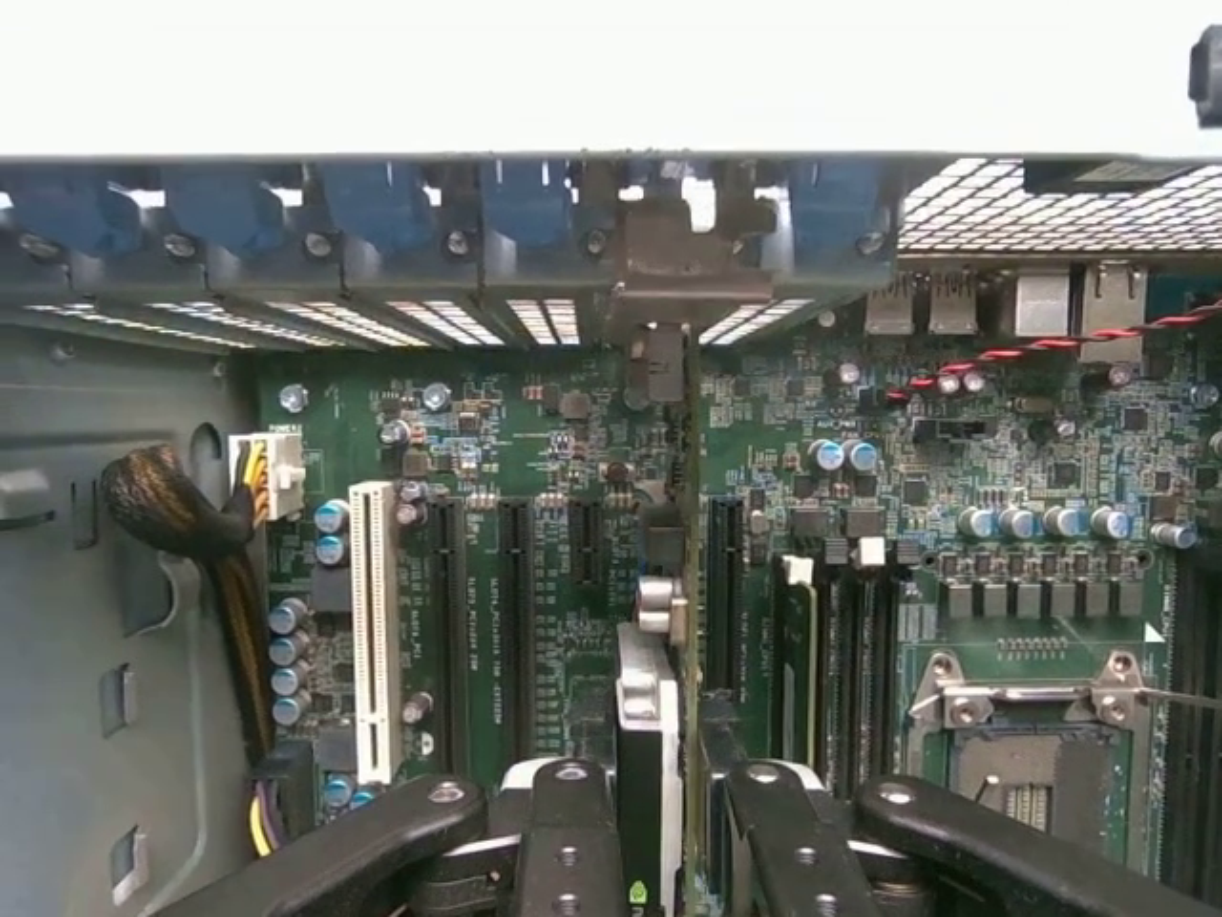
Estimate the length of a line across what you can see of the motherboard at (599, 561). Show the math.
Actual span ~ 27.6 cm
Opposite edges: (268, 541), (1175, 597)
Span in the image = sqrt((1175 - 268)**2 + (597 - 541)**2) = 909 px
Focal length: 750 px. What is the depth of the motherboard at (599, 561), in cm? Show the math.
Distance = focal length * actual span / span in the image = 750 * 27.6 / 909 = 22.8 cm
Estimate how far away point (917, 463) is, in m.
0.224
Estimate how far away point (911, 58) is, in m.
0.070
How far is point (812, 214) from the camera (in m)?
0.103
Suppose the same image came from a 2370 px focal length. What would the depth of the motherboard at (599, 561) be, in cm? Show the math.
Distance = focal length * actual span / span in the image = 2370 * 27.6 / 909 = 72.0 cm
